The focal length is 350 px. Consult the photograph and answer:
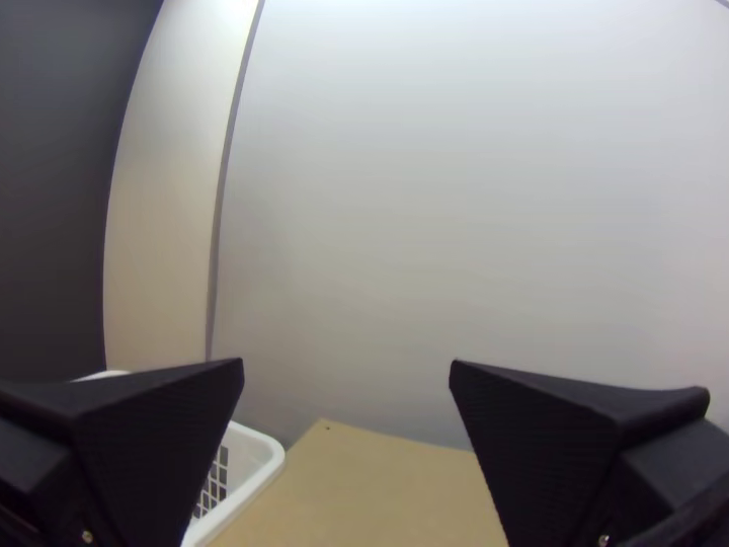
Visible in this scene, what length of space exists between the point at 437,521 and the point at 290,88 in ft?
2.844

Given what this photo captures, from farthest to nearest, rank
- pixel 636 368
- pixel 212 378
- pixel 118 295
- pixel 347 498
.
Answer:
pixel 118 295 > pixel 636 368 > pixel 347 498 > pixel 212 378

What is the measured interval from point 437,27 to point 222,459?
0.931 m

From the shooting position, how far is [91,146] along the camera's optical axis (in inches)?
32.75

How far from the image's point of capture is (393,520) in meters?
0.331

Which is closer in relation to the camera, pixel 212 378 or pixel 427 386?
pixel 212 378

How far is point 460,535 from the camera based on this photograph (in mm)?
304

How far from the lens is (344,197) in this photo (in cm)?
68.9

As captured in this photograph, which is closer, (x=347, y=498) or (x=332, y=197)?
(x=347, y=498)

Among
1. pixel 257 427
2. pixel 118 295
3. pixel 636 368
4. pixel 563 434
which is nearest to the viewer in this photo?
pixel 563 434

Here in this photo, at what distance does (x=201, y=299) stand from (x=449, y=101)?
2.372 feet

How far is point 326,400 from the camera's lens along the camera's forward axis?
699mm

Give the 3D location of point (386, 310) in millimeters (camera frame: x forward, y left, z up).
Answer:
(664, -42, -70)

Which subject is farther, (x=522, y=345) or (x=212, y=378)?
(x=522, y=345)

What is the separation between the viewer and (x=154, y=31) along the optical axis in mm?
896

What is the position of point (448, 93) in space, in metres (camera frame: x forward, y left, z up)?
(0.626, -0.172, 0.362)

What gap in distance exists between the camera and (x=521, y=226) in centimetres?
59.1

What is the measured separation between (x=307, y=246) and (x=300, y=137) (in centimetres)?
24.6

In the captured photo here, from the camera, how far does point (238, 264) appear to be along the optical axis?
0.763 metres

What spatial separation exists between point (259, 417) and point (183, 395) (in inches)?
30.49

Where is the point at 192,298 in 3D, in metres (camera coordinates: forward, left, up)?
(0.807, 0.432, -0.062)

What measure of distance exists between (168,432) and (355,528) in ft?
1.159

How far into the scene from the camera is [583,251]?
556 millimetres
